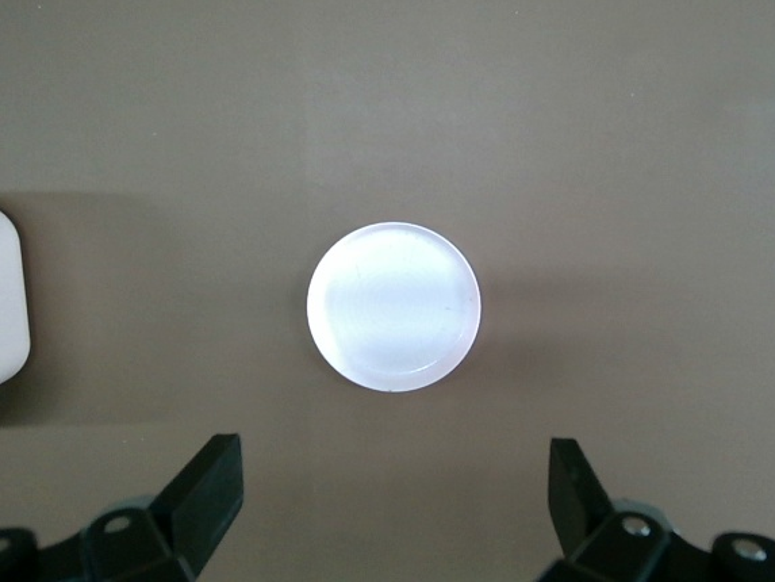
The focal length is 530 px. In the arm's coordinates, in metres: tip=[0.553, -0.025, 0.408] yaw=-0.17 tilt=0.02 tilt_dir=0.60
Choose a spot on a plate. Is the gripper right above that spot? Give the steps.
Plate: at (395, 297)
Spot straight below the gripper: (416, 277)
Offset right in the image ≈ -0.023 m
Offset up in the image ≈ -0.022 m
Image right, in the arm's axes = (cos(yaw), sin(yaw)) = (cos(-0.17), sin(-0.17)) = (0.986, -0.169)
Image up, in the arm's axes = (-sin(yaw), cos(yaw)) = (0.169, 0.986)
Move = offset right × image right + offset up × image up = -0.023 × (0.986, -0.169) + (-0.022) × (0.169, 0.986) = (-0.026, -0.018) m
New position = tip + move = (0.553, -0.025) + (-0.026, -0.018) = (0.527, -0.043) m
Distance to move = √((-0.026)² + (-0.018)²) = 0.032 m
Lined up (within 0.02 m)? 0.032 ≥ 0.02, so no
